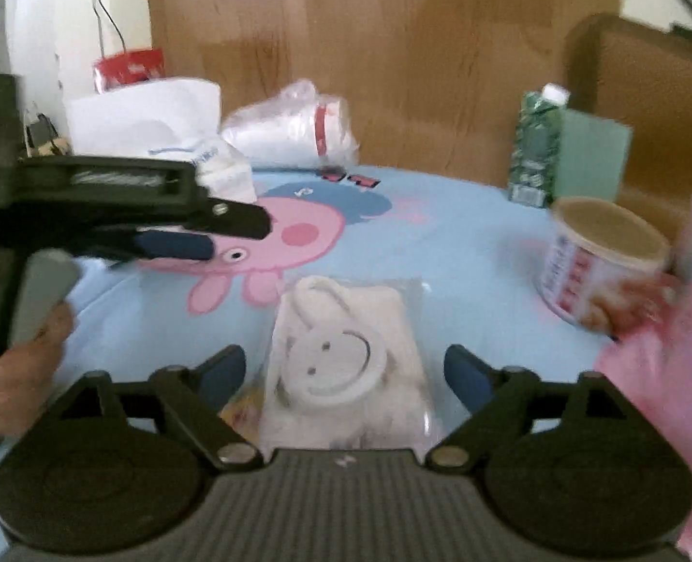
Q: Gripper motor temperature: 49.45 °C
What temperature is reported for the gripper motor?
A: The reported gripper motor temperature is 49.45 °C.
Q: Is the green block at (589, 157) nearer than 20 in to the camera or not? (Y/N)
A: Y
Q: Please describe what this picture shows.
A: The picture shows a black gripper facing a clear packet with a white smiling-face item, on a table covered with a blue cartoon-patterned cloth, with a round can, a green carton and other packaged items around it.
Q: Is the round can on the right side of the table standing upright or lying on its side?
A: Standing upright.
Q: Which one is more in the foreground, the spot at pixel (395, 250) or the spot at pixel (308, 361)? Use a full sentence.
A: For the spot at pixel (395, 250) versus the spot at pixel (308, 361), closer to the camera is the spot at pixel (308, 361).
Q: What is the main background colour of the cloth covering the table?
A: The cloth is mainly light blue.
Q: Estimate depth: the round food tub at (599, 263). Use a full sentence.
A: Relative to the camera, the round food tub at (599, 263) sits at a depth of 5.9 in.
